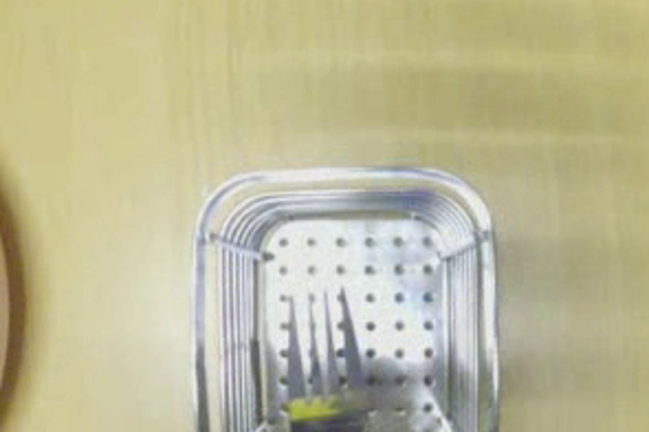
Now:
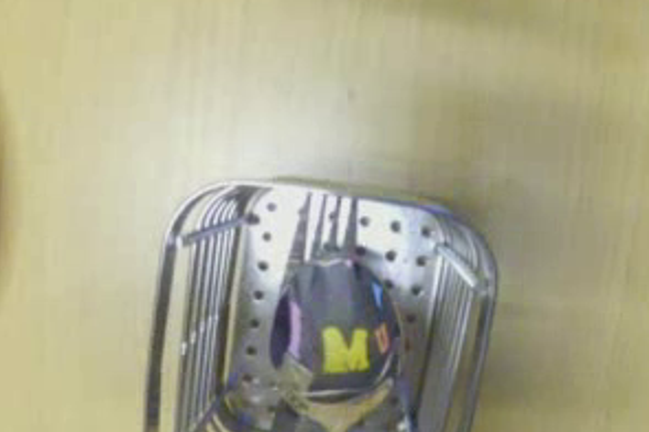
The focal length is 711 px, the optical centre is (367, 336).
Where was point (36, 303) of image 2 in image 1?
[74, 370]
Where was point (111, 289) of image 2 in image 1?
[144, 348]
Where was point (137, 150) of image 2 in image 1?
[152, 217]
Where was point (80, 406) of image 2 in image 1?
out of view
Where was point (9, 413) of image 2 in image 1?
out of view
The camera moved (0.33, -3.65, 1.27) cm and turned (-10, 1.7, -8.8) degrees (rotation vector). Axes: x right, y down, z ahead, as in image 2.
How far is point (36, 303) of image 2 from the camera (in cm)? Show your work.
Same point in image 1: (74, 370)
Lens distortion: too large to triangulate
Depth by eye ≈ 26.0 cm
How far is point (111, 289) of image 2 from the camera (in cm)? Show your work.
Same point in image 1: (144, 348)
Lens distortion: too large to triangulate
Depth by eye ≈ 26.0 cm
